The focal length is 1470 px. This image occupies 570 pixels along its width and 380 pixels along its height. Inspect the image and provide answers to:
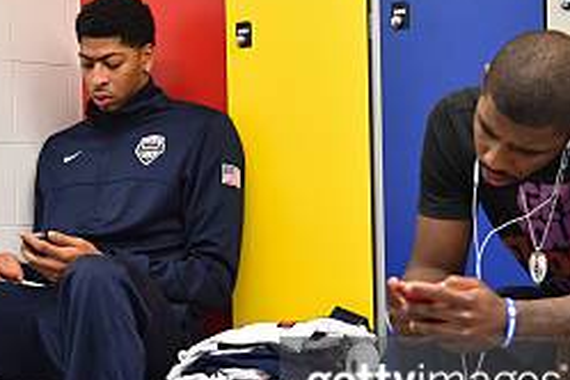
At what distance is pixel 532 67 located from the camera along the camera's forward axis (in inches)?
87.8

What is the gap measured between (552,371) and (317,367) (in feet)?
1.93

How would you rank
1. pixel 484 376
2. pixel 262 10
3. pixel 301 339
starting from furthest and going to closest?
pixel 262 10 > pixel 301 339 > pixel 484 376

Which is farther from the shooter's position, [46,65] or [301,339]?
[46,65]

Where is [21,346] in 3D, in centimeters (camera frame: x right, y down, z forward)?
(-59, 35, 326)

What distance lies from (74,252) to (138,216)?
22 cm

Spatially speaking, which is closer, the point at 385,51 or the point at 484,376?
the point at 484,376

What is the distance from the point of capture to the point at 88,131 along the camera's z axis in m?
3.63

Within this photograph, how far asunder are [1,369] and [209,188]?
0.63 metres

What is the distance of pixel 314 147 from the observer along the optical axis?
133 inches

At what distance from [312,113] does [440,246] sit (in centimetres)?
91

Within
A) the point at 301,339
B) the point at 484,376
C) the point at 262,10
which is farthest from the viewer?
the point at 262,10

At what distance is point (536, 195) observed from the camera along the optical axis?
2.45 meters

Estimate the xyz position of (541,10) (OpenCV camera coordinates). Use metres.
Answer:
(0.52, -0.37, 3.09)

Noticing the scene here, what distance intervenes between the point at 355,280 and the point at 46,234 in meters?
0.70

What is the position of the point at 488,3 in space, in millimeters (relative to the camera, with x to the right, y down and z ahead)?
(426, -391, 3167)

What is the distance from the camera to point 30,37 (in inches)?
148

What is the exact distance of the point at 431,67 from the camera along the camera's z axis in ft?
10.6

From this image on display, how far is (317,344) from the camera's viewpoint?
294 centimetres

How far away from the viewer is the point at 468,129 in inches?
98.2

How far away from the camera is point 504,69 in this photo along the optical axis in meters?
2.25

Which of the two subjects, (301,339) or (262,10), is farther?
(262,10)

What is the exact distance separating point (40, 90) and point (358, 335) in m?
1.23
